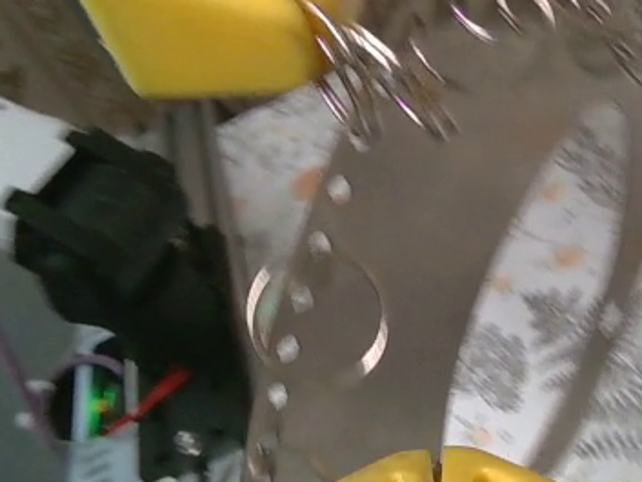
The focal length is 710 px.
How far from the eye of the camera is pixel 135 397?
0.476 metres

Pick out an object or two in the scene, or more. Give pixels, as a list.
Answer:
- keyring [635, 170]

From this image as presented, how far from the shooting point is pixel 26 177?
0.381m

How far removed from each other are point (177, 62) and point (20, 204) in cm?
28.5

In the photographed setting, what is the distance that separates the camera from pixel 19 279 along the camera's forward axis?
2.066 feet

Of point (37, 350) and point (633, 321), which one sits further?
point (37, 350)

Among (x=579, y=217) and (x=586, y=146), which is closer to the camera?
(x=579, y=217)

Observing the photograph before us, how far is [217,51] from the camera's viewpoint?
0.113 m

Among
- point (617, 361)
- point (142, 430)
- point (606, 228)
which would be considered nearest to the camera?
point (617, 361)

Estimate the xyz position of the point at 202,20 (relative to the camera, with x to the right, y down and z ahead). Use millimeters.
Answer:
(-17, -32, 107)

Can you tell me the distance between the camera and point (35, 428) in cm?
48.3

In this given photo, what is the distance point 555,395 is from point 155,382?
9.65 inches

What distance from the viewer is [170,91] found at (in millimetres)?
127

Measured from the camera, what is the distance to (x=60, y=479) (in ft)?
1.499

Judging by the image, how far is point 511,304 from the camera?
15.78 inches

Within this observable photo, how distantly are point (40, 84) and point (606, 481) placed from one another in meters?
0.600

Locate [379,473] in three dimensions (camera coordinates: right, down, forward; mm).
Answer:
(7, 27, 84)

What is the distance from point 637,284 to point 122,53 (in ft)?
1.068
